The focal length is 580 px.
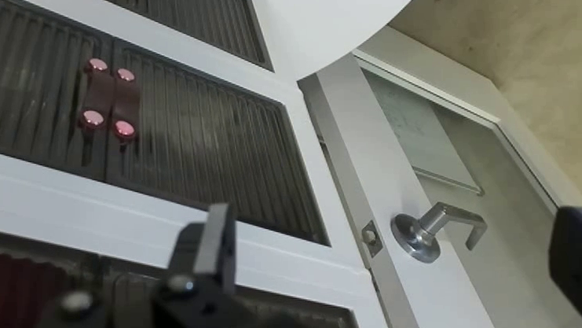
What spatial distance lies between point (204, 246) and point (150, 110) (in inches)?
15.20

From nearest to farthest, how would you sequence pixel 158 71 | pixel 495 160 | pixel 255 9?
pixel 158 71 < pixel 255 9 < pixel 495 160

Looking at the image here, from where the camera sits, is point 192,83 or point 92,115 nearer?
point 92,115

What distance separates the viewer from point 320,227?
495 mm

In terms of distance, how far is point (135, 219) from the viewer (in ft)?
1.253

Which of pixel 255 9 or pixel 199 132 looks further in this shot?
pixel 255 9

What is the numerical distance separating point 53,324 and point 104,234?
0.266 meters

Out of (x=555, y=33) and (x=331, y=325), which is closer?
(x=331, y=325)

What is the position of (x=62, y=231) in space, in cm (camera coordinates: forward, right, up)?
(34.2, -13.7, -4.0)

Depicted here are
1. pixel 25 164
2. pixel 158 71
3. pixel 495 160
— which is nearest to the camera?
pixel 25 164

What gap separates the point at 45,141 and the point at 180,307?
324 millimetres

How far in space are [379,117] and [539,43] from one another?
109.7 cm

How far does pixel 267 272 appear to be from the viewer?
413mm

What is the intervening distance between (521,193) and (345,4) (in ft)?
3.111

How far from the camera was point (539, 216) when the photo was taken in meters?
1.530

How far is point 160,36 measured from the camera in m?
0.609

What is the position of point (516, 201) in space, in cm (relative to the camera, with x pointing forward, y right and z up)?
(158.5, 61.4, -10.3)

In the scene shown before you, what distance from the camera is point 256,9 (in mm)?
820

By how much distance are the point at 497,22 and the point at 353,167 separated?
1.193 m

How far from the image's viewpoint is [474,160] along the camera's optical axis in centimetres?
159.3

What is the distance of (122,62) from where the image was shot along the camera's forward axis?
0.527 m

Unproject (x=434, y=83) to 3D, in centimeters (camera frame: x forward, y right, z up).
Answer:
(170.0, 42.1, 23.6)

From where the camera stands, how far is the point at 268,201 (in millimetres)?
486
